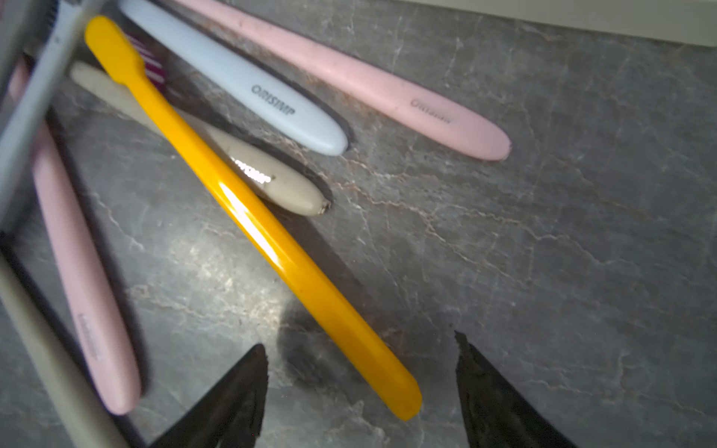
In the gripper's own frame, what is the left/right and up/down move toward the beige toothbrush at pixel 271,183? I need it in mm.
Left 35 mm / up 56 mm.
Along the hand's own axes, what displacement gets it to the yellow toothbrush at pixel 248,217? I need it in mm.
Left 41 mm / up 48 mm / forward 18 mm.
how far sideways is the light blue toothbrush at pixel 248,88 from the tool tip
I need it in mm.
Left 45 mm.
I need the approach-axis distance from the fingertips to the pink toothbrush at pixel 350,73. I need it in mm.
50 mm.
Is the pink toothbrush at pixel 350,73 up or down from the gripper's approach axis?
Up.
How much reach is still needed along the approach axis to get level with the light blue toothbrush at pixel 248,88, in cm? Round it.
5 cm.
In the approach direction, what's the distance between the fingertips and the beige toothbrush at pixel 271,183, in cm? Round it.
3 cm.
